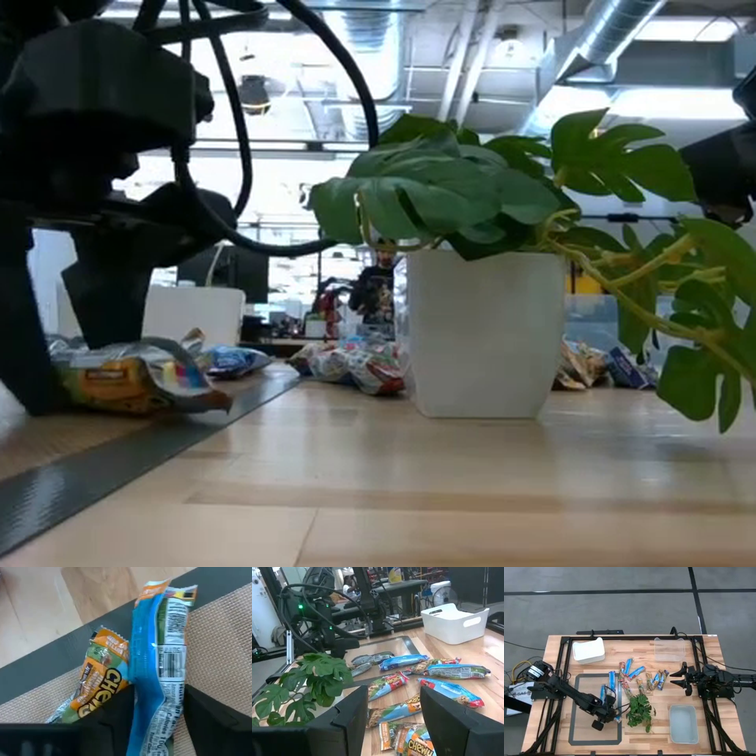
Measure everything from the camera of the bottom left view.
the orange bar at (97, 685)–the blue-and-white wrapped bar at (158, 672) distance:
3 centimetres
dist the point at (23, 635) to the point at (74, 640):
4 centimetres
the blue-and-white wrapped bar at (158, 672) vs the point at (23, 635) nearer camera:
The blue-and-white wrapped bar at (158, 672)
measured depth of the point at (18, 624):
14 centimetres
the orange bar at (97, 685) depth (from camera):
9 centimetres
deeper of the point at (223, 720) and the point at (71, 676):
The point at (71, 676)
the point at (201, 607) distance from viewpoint:
11 centimetres
deeper object, the point at (74, 640) vs the point at (158, 659):
The point at (74, 640)
